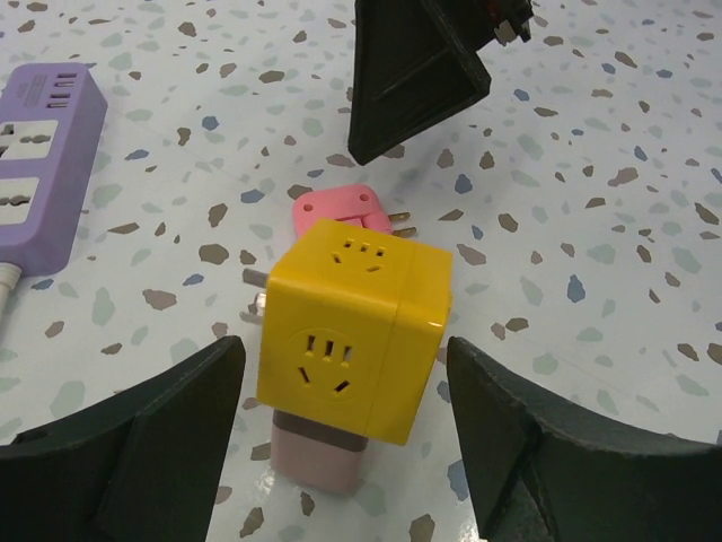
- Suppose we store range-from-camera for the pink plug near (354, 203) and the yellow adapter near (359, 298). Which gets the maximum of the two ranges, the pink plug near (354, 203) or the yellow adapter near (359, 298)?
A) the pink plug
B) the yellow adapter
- A) the pink plug
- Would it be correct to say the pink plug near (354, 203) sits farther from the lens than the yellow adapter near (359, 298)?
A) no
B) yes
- B) yes
